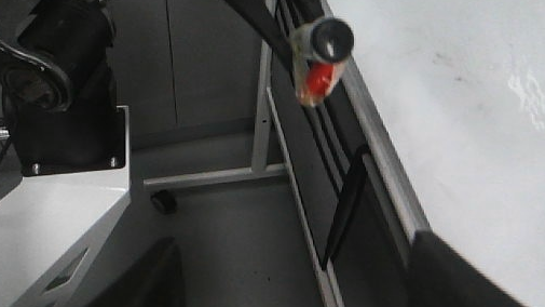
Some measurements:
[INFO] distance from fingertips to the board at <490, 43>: 34.8 cm
